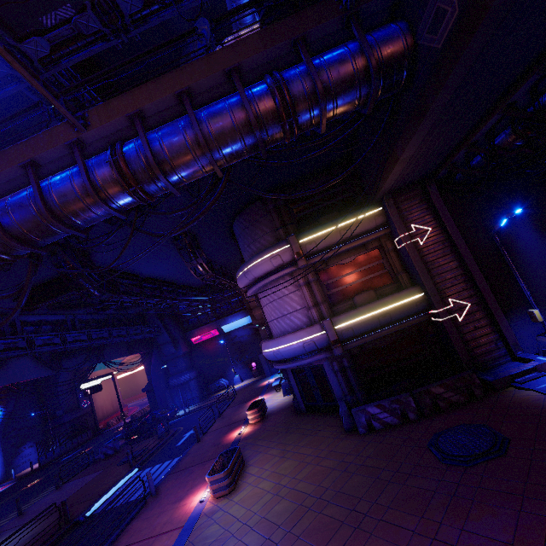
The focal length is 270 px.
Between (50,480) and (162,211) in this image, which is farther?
(50,480)

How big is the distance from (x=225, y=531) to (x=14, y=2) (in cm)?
1923

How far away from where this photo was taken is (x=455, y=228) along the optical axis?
1291 centimetres

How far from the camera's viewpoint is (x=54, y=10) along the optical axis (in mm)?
10117

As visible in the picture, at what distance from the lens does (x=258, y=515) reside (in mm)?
8727

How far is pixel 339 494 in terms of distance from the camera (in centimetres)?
827

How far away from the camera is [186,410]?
31547 millimetres

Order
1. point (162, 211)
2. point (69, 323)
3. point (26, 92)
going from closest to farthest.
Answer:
1. point (162, 211)
2. point (26, 92)
3. point (69, 323)

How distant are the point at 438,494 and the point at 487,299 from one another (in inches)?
350

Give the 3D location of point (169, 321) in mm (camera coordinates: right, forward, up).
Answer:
(-13313, 35062, -6191)

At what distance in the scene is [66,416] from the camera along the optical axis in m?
38.2

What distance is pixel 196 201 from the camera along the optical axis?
30.9 ft

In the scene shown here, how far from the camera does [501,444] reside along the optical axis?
25.0ft

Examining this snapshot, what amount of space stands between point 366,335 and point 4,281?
62.8ft

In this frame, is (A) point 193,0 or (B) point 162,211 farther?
(A) point 193,0

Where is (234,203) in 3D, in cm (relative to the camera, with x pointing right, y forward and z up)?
(-225, 1579, 402)

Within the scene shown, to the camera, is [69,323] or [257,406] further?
[69,323]

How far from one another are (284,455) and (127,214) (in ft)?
38.2

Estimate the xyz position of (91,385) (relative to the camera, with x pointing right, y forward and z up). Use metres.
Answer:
(-19.53, 29.41, -12.08)

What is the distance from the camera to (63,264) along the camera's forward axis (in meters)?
13.4

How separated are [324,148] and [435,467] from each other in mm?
10073

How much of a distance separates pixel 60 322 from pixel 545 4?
32.2 m

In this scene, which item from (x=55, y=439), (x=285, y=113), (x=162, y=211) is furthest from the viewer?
(x=55, y=439)
